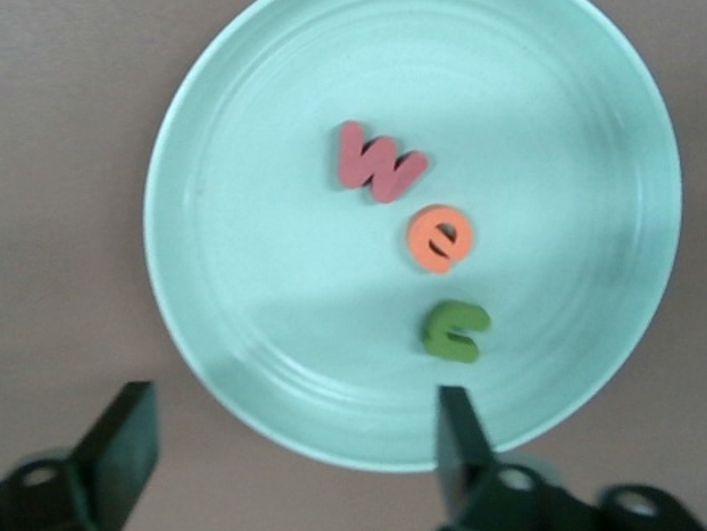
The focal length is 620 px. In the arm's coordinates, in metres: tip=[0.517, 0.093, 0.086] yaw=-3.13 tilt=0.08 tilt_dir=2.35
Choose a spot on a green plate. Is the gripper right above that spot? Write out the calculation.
Green plate: pixel (242, 121)
Going straight down, the gripper lands at: (300, 299)
Error right in the image ~ -0.019 m
Error up in the image ~ 0.072 m
Image right, in the arm's axes = (cos(yaw), sin(yaw)) = (cos(-3.13), sin(-3.13)) = (-1.000, -0.012)
Image up, in the arm's axes = (-sin(yaw), cos(yaw)) = (0.012, -1.000)
Move = error right * image right + error up * image up = -0.019 * (-1.000, -0.012) + 0.072 * (0.012, -1.000) = (0.020, -0.072) m
Target = tip + move = (0.517, 0.093) + (0.020, -0.072) = (0.537, 0.021) m
Distance to move = sqrt(0.020**2 + (-0.072)**2) = 0.075 m
Lined up (within 0.02 m)? 0.075 >= 0.02, so no
